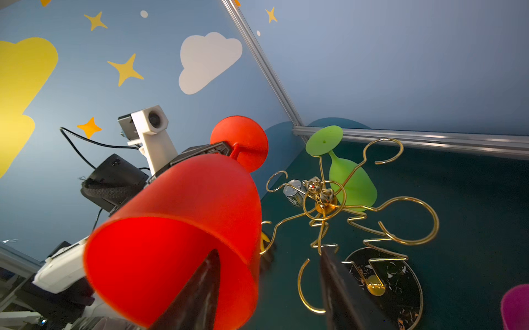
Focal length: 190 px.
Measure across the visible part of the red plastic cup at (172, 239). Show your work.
Actual size ≈ 8.0 cm
Opposite edges: (89, 236), (259, 243)
Size in pixels = √((259 - 89)² + (243 - 236)²) = 170 px
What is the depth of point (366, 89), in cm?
57.6
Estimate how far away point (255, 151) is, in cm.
23.6
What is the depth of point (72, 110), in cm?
56.9
